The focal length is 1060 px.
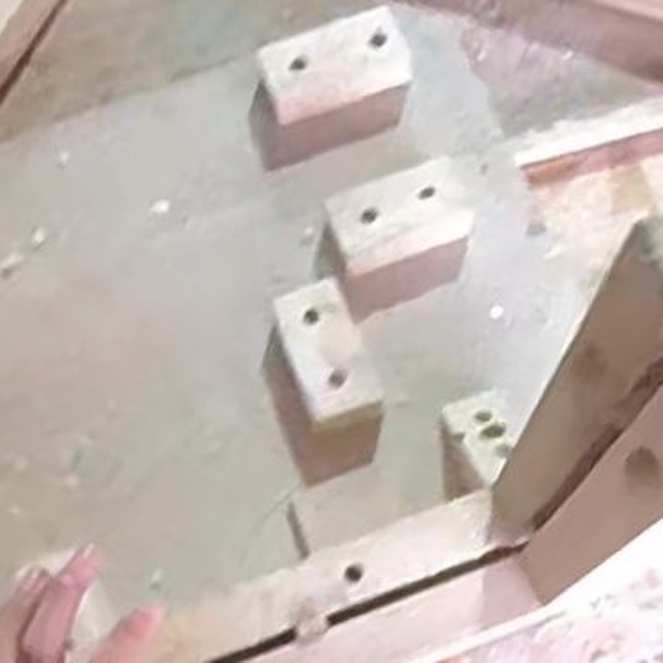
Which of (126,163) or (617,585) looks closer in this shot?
(617,585)

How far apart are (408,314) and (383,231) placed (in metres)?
0.048

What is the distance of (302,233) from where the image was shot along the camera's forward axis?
2.072 ft

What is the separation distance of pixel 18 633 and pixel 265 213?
0.290 meters

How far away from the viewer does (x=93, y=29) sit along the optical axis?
740 millimetres

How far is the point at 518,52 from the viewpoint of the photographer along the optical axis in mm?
711

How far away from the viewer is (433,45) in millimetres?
661

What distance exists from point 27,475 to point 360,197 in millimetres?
238

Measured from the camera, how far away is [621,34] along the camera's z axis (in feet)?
2.318

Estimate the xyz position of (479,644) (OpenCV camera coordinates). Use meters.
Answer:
(0.077, 0.163, 0.532)

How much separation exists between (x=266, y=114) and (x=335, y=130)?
1.66 inches

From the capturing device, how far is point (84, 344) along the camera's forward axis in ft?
2.022

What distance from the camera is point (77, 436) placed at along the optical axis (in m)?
0.594

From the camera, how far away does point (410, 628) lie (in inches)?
18.85

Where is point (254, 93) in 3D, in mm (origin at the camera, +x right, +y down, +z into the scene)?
(-46, -142, 671)

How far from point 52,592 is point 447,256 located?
0.293 metres

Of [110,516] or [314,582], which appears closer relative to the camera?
[314,582]

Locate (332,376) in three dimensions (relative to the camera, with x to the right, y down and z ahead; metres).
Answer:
(0.001, 0.025, 0.566)

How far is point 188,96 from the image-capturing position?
67.9 centimetres

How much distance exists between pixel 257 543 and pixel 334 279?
0.495 feet

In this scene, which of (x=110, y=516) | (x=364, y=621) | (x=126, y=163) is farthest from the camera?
(x=126, y=163)

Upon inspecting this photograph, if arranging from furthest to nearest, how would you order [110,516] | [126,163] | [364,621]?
1. [126,163]
2. [110,516]
3. [364,621]

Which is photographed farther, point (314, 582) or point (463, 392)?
point (463, 392)
